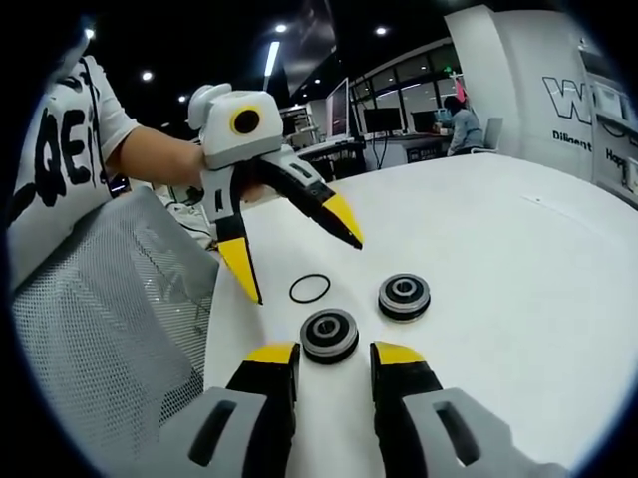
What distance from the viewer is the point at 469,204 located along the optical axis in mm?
307

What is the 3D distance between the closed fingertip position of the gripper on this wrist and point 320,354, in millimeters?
16

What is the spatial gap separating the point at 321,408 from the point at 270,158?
0.689 ft

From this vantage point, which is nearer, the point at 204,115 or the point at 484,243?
the point at 204,115

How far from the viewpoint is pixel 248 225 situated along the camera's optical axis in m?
0.434

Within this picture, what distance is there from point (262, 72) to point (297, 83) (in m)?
3.209

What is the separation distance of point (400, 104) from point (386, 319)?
435.9 cm

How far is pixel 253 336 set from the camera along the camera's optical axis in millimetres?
169

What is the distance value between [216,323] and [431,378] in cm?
20.7

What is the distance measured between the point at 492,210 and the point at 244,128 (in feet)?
1.202

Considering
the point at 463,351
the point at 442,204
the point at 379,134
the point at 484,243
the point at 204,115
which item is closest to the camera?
the point at 463,351

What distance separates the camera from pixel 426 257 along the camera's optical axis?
214 millimetres

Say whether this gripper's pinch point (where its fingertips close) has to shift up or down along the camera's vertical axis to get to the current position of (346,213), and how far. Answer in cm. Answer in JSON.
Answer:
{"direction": "up", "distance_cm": 8.7}

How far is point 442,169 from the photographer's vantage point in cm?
54.4

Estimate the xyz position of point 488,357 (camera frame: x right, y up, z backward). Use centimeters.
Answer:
(11.1, -7.8, -9.8)

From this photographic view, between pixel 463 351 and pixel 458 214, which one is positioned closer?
pixel 463 351

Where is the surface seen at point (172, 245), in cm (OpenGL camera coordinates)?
(-22.5, -0.1, -24.4)

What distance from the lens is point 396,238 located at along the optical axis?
26.3cm

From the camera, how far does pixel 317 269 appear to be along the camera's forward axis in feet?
0.790

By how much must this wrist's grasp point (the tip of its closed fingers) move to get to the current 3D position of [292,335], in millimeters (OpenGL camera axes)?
(-35, -14, -38)

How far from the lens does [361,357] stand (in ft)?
0.437

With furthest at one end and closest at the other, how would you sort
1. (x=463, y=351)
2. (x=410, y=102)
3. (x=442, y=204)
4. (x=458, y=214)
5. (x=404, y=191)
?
(x=410, y=102) → (x=404, y=191) → (x=442, y=204) → (x=458, y=214) → (x=463, y=351)

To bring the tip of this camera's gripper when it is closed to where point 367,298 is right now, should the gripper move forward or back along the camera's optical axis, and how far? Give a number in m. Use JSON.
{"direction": "forward", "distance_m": 0.059}

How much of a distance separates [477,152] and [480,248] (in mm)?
1858

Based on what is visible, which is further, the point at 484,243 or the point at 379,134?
the point at 379,134

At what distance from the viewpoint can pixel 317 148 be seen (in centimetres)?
69.8

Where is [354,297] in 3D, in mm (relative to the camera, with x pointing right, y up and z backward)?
(23, -48, -190)
